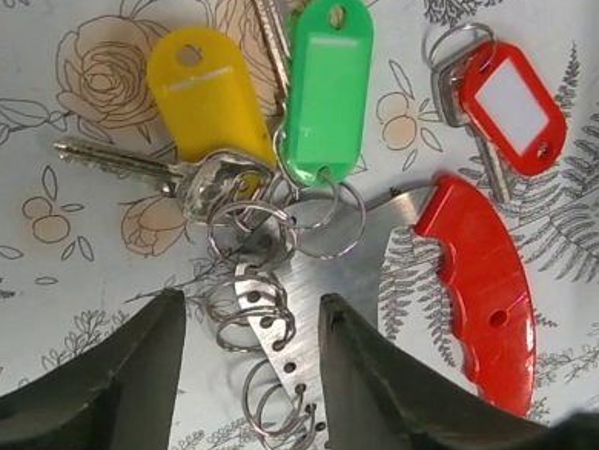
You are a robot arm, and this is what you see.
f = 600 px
Direction check: does moving the yellow-tagged key to the green tag seen at <335, 29> mean going left or right in the image? Format: JSON
=> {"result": "right"}
To get to the red tag seen at <506, 99>, does the green tag seen at <335, 29> need to travel up or down in the frame? Format: JSON
=> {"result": "down"}
is the red tag seen at <506, 99> too wide for a gripper opening of 5 cm? Format: JSON
=> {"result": false}
